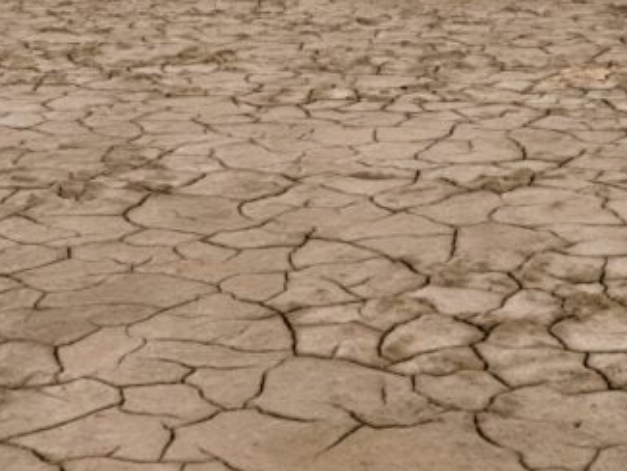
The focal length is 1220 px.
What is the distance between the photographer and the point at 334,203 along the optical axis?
3.84 meters

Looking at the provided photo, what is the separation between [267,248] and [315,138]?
3.79 feet

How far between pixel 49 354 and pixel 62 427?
37 cm

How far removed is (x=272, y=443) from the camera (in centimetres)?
246

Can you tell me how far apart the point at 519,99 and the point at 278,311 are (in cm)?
228

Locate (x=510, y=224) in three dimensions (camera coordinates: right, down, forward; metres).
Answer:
(0.58, -0.03, 3.59)

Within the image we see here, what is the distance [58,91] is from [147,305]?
245cm

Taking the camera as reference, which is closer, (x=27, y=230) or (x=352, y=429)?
(x=352, y=429)

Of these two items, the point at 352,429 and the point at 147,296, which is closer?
the point at 352,429

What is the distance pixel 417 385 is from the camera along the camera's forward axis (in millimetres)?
2663

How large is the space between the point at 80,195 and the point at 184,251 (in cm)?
66

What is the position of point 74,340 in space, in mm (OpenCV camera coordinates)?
(-560, 245, 2945)

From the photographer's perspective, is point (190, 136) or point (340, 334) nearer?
point (340, 334)

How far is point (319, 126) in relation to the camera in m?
4.73

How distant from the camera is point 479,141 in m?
4.43

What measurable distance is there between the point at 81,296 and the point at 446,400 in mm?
1093

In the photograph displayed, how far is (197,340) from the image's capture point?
9.62 ft

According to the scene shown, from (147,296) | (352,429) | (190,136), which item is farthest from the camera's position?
(190,136)

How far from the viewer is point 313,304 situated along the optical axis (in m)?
3.11

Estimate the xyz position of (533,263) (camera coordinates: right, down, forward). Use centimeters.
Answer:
(60, 8, 329)

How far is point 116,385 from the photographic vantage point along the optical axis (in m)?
2.72

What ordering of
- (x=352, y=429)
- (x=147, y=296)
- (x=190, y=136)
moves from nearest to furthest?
1. (x=352, y=429)
2. (x=147, y=296)
3. (x=190, y=136)

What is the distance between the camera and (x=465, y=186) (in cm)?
395
